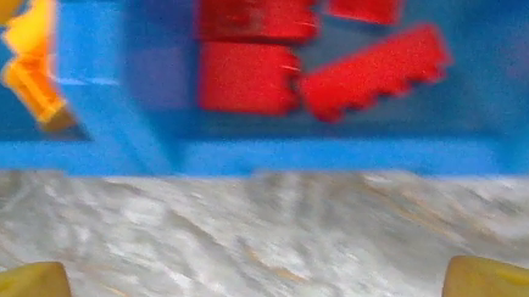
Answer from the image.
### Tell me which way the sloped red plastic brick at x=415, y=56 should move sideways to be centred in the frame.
left

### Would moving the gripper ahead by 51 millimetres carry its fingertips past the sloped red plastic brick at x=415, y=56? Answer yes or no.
no

